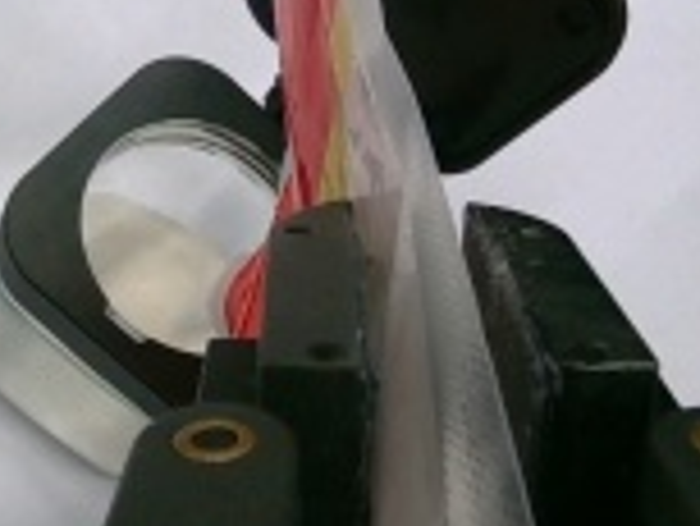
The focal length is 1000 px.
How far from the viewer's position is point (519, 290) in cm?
9.4

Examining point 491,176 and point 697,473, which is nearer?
point 697,473

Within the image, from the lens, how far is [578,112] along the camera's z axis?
0.408m

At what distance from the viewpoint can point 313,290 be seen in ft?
0.311

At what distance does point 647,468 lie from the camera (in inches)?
3.09

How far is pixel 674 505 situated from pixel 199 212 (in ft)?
0.848

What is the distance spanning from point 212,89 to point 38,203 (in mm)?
52

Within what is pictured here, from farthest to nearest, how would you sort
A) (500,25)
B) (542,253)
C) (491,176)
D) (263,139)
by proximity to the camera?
(491,176)
(263,139)
(500,25)
(542,253)

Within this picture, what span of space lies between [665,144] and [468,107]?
0.236 m

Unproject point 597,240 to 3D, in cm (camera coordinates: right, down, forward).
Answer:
(9.6, -0.9, 39.2)

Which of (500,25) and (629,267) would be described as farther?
(629,267)

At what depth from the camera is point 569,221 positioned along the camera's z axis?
0.388 m

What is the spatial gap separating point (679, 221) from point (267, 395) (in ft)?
1.189

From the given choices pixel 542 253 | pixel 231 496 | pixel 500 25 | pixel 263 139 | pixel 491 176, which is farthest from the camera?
pixel 491 176

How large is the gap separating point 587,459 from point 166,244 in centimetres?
24.1

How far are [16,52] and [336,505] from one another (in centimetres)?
25.8

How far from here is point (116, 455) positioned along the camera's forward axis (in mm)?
257

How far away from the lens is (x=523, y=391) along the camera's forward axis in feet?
0.282

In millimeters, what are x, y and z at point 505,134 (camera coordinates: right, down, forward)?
(34, -28, 219)

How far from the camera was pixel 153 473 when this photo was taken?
7.2 centimetres

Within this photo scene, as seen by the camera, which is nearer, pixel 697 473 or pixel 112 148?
pixel 697 473

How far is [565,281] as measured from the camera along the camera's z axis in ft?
0.315

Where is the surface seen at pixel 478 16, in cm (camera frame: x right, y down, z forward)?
(2.6, -5.0, 20.4)
